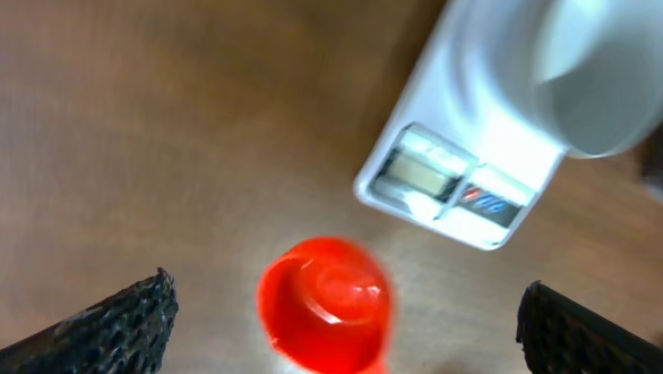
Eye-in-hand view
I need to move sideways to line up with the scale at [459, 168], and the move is 7.9 cm right.
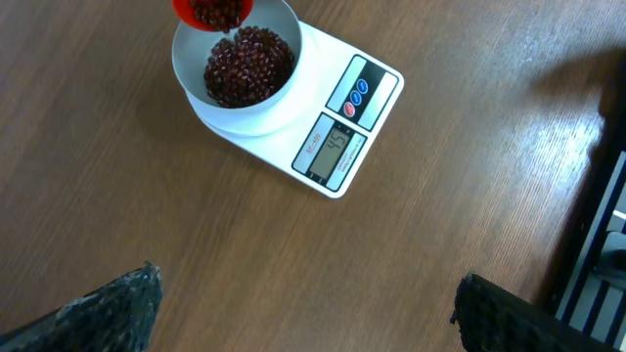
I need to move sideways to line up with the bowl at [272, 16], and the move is 4.0 cm left.
